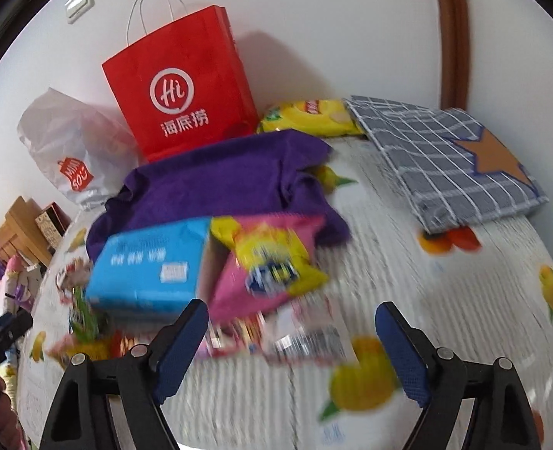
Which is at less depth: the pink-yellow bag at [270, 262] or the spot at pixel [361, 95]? The pink-yellow bag at [270, 262].
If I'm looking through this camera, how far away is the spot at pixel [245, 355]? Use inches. Approximately 7.0 inches.
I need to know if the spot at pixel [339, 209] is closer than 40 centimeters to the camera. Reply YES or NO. YES.
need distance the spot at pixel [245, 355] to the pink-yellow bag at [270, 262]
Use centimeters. Approximately 8.6 centimeters.
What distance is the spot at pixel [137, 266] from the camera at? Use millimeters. Approximately 193 millimeters.
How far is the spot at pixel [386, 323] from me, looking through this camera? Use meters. Approximately 0.092 meters.
